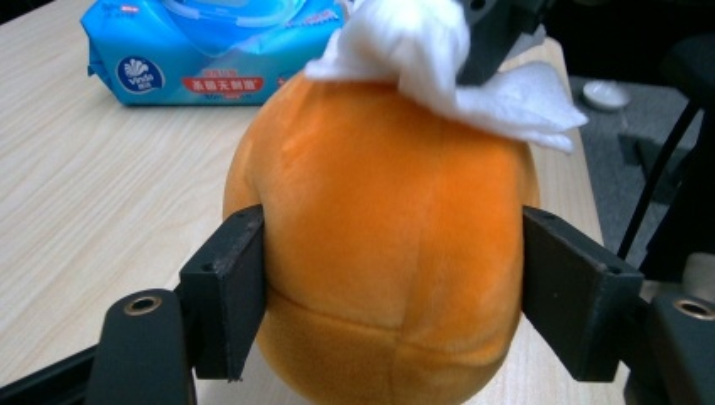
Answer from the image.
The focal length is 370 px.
Q1. Please tell me the depth of the orange plush ball seen at (380, 235) as seen from the camera. Answer in centimetres. Answer in JSON.
A1. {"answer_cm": 7.2}

Q2. is the camera less than 10 centimeters away from the crumpled white wipe seen at (422, 51)
Answer in JSON.
A2. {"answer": true}

Q3. Looking at this photo, what's the depth of the point at (481, 323)? Answer in centimetres. Answer in JSON.
A3. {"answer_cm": 7.1}

Q4. The point at (85, 162) farther than the point at (473, 68) by? Answer in centimetres. Answer in JSON.
A4. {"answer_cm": 17.6}

Q5. Between the point at (220, 181) and the point at (319, 174), which is nearer the lens? Answer in JSON.
A5. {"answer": "point at (319, 174)"}

